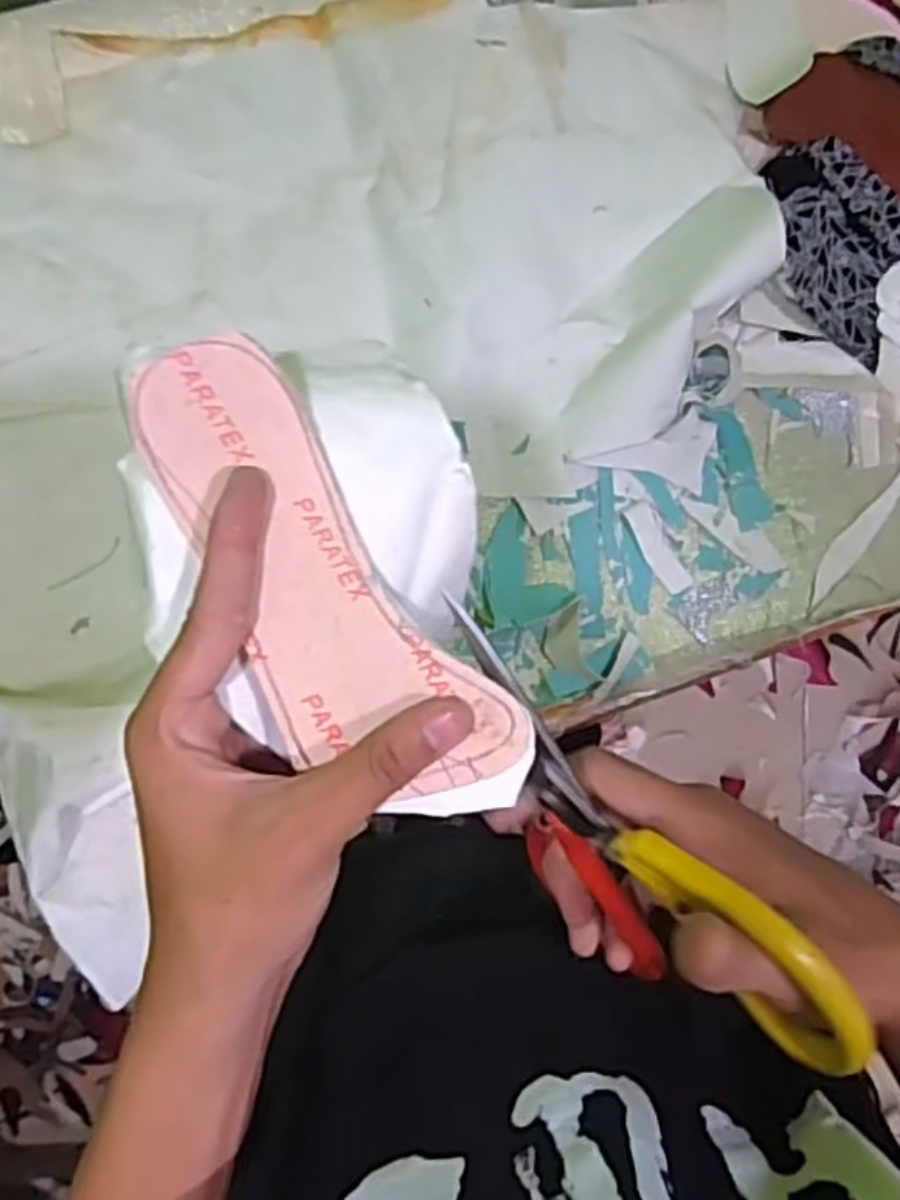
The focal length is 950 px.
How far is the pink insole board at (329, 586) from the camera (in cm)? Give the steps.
Edges: (150, 357), (479, 813)
Real size: about 17.7 cm
Size in the image = sqrt((479 - 150)^2 + (813 - 357)^2) = 562 px
Depth = focal length * real size / size in the image = 950 * 17.7 / 562 = 29.9 cm
